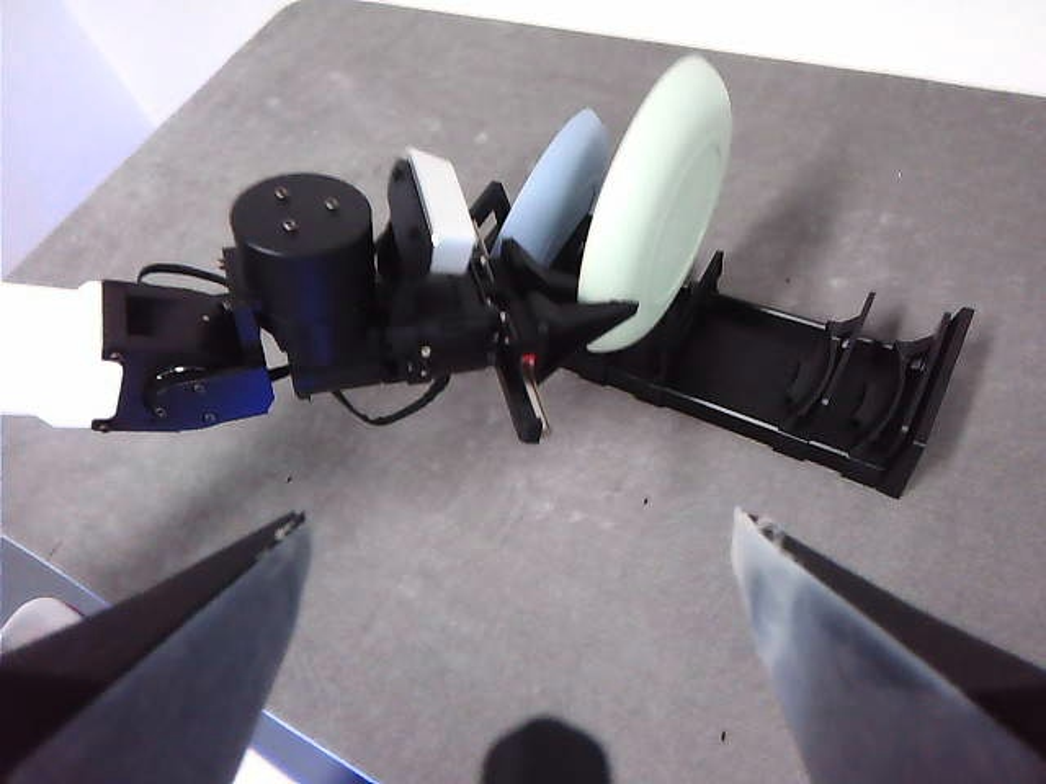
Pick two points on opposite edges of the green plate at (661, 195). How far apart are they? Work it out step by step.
Actual span: about 18.1 cm
Opposite edges: (600, 352), (709, 63)
Apparent span = sqrt((709 - 600)^2 + (352 - 63)^2) = 309 px
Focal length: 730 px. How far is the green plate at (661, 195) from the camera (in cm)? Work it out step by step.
Distance = focal length * actual span / apparent span = 730 * 18.1 / 309 = 42.8 cm
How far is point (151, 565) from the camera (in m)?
0.606
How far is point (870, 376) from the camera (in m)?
0.569
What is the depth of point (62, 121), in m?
1.431
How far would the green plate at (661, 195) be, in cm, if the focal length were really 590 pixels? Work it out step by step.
Distance = focal length * actual span / apparent span = 590 * 18.1 / 309 = 34.6 cm
